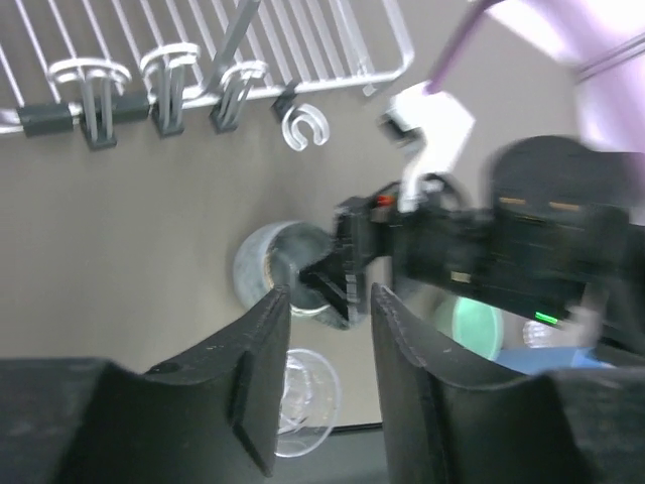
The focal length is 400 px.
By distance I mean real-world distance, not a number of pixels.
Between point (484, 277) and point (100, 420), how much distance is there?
0.247 meters

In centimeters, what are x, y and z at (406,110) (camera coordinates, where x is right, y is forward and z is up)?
(4.9, 24.6, 8.3)

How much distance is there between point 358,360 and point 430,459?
40.8 centimetres

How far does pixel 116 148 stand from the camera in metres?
0.362

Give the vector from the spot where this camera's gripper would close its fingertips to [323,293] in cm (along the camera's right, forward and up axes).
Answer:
(-0.5, 18.7, -2.5)

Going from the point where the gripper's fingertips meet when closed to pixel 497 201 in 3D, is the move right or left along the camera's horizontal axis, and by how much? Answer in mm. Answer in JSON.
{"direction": "right", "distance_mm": 83}

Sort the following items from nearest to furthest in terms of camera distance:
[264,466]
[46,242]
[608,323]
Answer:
[264,466] → [608,323] → [46,242]

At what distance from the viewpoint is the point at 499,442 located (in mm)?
44

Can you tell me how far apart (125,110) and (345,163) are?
0.268 m

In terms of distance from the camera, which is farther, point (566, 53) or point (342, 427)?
point (566, 53)

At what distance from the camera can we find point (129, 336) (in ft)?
1.127

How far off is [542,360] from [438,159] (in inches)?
14.45

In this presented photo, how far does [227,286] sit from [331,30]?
0.361 m

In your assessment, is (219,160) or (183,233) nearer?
(183,233)

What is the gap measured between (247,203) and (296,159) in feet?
0.274

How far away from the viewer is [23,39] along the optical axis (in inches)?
12.93

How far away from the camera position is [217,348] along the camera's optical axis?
0.086m

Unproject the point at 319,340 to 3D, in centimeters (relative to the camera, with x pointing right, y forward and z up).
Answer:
(-0.9, 43.9, -10.9)

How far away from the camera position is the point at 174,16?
0.400 meters

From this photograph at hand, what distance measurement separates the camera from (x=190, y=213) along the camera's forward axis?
38.8 cm

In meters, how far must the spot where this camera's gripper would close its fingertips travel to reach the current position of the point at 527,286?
0.146

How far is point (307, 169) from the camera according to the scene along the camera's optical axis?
0.466 m

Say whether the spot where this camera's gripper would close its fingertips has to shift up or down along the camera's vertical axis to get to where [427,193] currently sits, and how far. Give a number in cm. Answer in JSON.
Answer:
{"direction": "up", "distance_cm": 5.5}

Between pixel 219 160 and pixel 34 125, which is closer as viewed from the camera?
pixel 34 125

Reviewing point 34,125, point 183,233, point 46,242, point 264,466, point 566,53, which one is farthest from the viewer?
point 566,53

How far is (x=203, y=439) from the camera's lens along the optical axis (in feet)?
0.186

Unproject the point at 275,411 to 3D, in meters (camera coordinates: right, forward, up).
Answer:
(-0.015, 0.112, -0.048)
